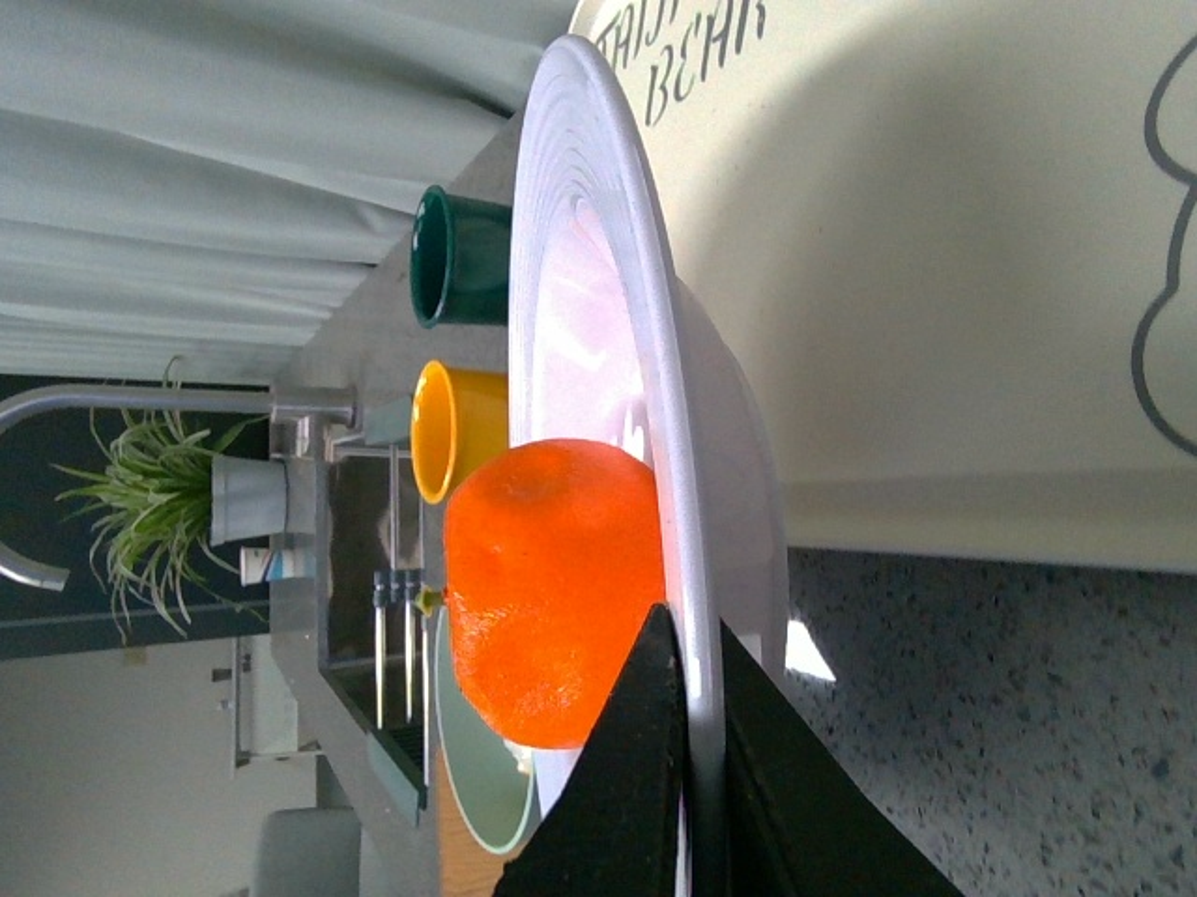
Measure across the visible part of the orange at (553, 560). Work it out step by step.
Real span ≈ 6.3 cm
Opposite edges: (550, 439), (559, 746)
Span in the image = √((559 − 550)² + (746 − 439)²) = 307 px
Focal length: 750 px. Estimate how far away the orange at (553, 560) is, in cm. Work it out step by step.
Distance from the camera = focal length × real span ÷ span in the image = 750 × 6.3 ÷ 307 = 15.4 cm
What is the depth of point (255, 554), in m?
1.368
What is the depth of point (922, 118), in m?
0.203
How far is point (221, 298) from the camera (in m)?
0.940
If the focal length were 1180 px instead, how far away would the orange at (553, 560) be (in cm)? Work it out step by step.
Distance from the camera = focal length × real span ÷ span in the image = 1180 × 6.3 ÷ 307 = 24.2 cm
